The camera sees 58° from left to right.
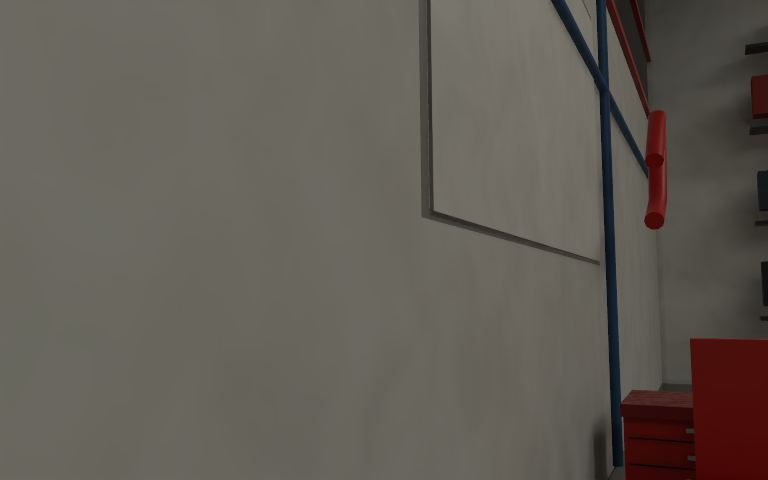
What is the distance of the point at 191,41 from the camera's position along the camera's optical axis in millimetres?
827

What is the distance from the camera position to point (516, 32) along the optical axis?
226.2 centimetres

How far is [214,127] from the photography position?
0.86 metres

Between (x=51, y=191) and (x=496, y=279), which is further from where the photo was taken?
(x=496, y=279)

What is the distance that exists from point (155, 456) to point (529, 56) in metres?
2.04

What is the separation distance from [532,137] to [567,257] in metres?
0.74

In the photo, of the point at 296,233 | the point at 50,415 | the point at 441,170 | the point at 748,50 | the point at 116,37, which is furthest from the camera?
the point at 748,50

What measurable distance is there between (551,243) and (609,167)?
1646 mm

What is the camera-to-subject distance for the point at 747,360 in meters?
2.18

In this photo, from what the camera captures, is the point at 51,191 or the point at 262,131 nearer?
the point at 51,191

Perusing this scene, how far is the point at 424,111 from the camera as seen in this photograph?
1509 millimetres

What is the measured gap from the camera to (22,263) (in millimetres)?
611

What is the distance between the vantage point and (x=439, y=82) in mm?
1575

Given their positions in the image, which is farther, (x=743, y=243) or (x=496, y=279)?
(x=743, y=243)

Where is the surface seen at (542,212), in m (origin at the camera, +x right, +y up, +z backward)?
(0.576, 0.100, -2.496)

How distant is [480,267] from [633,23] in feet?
18.98

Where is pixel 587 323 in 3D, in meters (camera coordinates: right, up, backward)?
(0.989, -0.406, -3.340)

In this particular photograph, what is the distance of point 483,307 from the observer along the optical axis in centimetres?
183.4

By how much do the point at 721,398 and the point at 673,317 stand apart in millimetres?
6025

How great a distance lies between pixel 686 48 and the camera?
7952mm

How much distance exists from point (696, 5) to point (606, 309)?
556.1cm

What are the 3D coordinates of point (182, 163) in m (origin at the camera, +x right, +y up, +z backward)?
(-0.236, 0.089, -0.803)

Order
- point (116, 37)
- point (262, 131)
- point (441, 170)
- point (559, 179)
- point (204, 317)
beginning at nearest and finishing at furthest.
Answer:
point (116, 37) < point (204, 317) < point (262, 131) < point (441, 170) < point (559, 179)
